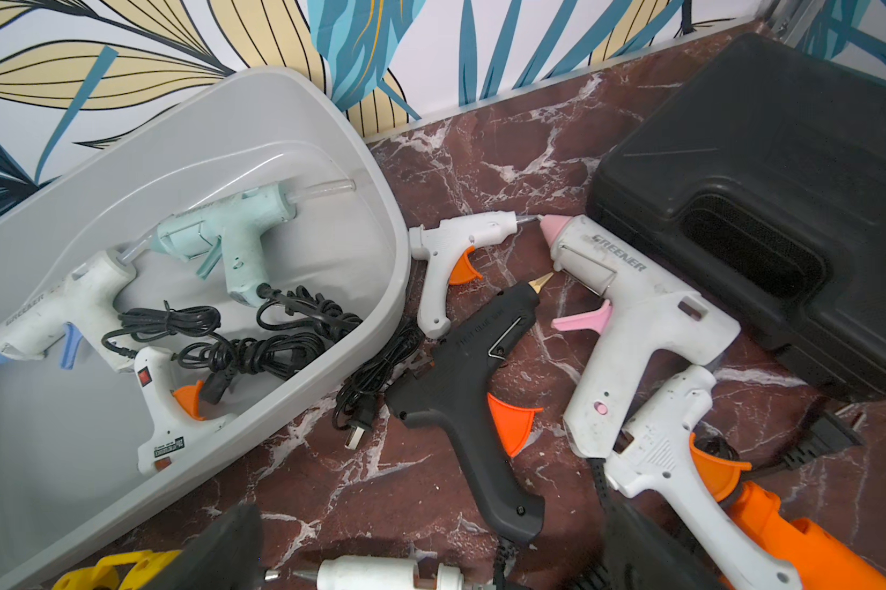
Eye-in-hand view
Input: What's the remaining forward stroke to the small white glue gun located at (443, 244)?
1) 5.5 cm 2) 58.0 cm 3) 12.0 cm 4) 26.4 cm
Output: 4)
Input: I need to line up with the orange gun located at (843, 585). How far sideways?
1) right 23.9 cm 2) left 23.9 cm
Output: 1)
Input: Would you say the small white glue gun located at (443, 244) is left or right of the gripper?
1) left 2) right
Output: 2)
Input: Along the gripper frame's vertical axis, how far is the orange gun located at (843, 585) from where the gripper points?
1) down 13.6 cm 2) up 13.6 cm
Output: 1)
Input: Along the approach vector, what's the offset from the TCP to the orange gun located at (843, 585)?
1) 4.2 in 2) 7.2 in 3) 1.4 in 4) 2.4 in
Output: 4)
